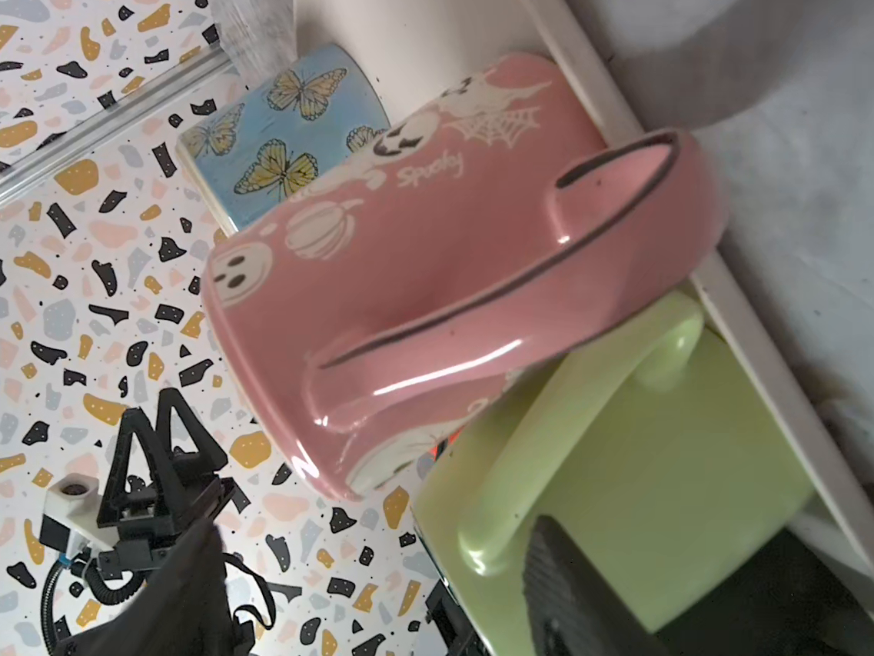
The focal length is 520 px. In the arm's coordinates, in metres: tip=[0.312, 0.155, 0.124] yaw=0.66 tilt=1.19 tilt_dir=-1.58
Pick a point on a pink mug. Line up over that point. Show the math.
Pink mug: pixel (485, 240)
Where the gripper would land: (807, 226)
Gap right in the picture ≈ -0.037 m
Gap up in the picture ≈ -0.014 m
Picture right, in the arm's axes = (cos(yaw), sin(yaw)) = (cos(0.66), sin(0.66)) = (0.790, 0.613)
Picture up, in the arm's axes = (-sin(yaw), cos(yaw)) = (-0.613, 0.790)
Move = gap right × picture right + gap up × picture up = -0.037 × (0.790, 0.613) + (-0.014) × (-0.613, 0.790) = (-0.021, -0.034) m
Goal = tip + move = (0.312, 0.155) + (-0.021, -0.034) = (0.291, 0.121) m
Distance to move = √((-0.021)² + (-0.034)²) = 0.040 m
Lined up before the move (within 0.02 m)? 0.040 ≥ 0.02, so no
